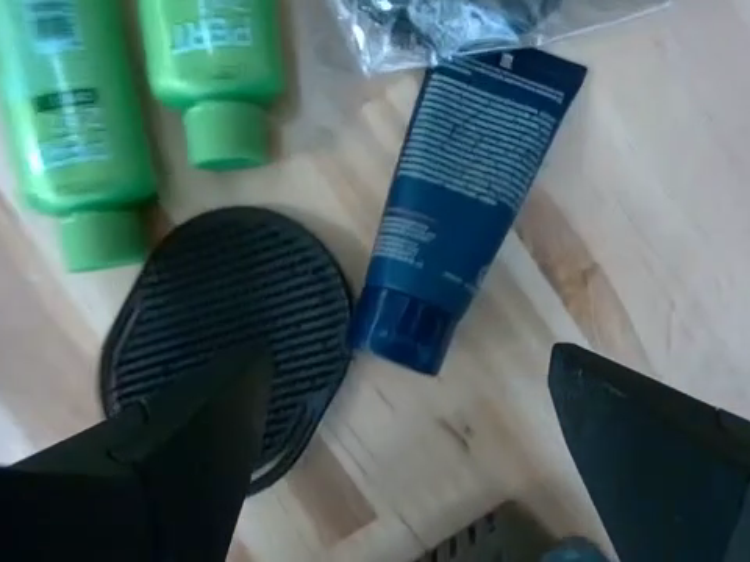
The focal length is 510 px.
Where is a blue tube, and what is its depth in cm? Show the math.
Pixel: (464, 203)
Edges: (369, 349), (517, 50)
Span in pixels = sqrt((517 - 369)^2 + (349 - 50)^2) = 334 px
Actual span: about 9.9 cm
Distance = focal length * actual span / span in pixels = 510 * 9.9 / 334 = 15.1 cm
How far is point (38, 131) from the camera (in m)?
0.142
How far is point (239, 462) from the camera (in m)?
0.088
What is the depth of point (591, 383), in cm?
8.8
